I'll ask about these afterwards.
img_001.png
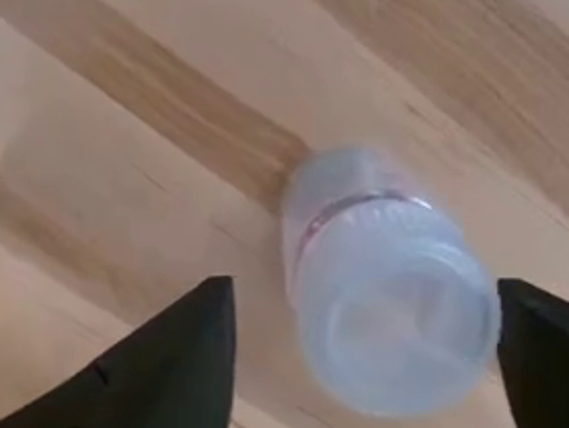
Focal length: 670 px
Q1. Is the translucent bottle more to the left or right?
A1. Right.

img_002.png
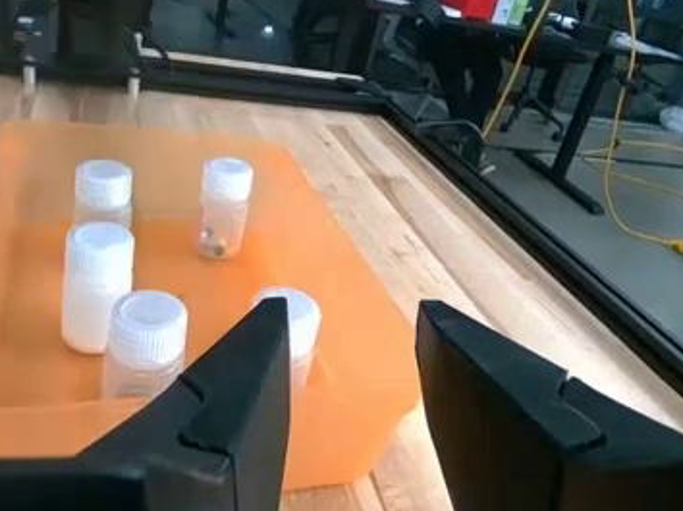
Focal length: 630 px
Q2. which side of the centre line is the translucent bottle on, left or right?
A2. Left.

